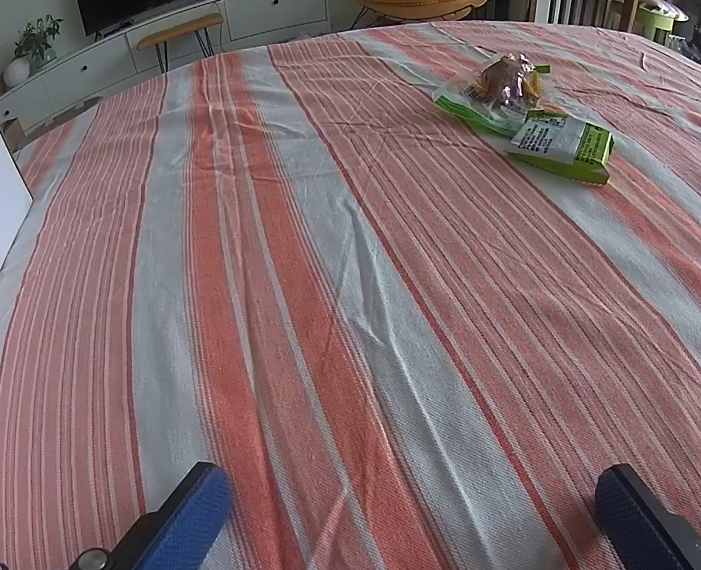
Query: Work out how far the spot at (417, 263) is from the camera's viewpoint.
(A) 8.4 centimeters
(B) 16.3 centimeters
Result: (B) 16.3 centimeters
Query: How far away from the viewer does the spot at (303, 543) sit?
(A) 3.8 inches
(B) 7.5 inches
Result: (A) 3.8 inches
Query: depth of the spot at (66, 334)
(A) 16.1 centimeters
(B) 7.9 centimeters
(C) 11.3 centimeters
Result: (A) 16.1 centimeters
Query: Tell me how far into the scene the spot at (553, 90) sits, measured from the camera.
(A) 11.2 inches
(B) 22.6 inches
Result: (A) 11.2 inches
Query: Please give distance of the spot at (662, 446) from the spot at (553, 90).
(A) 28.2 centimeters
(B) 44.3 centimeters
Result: (A) 28.2 centimeters
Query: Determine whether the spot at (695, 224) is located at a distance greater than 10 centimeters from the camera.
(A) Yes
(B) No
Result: (A) Yes
